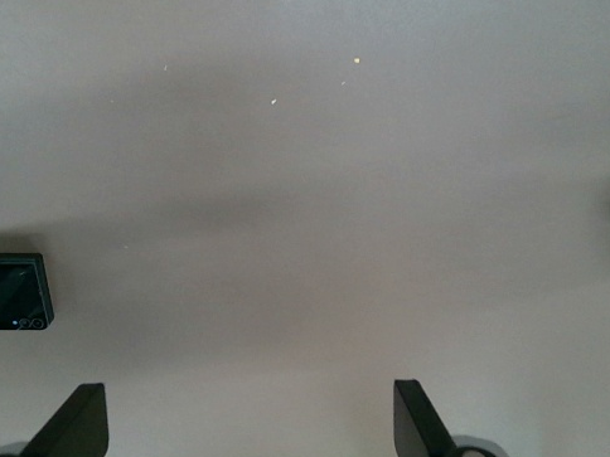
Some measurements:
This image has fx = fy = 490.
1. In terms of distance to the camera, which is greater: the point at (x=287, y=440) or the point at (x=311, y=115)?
It's the point at (x=287, y=440).
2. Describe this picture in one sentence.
A mostly empty grey surface with a few tiny specks on it, a glossy black object partly in view at the left edge, and two dark gripper fingers at the bottom.
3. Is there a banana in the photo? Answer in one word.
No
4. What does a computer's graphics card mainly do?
It mainly produces the images that are shown on the screen.
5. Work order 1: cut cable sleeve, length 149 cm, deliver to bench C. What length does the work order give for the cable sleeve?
The work order gives a length of 149 cm.
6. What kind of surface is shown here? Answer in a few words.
A plain, smooth grey surface
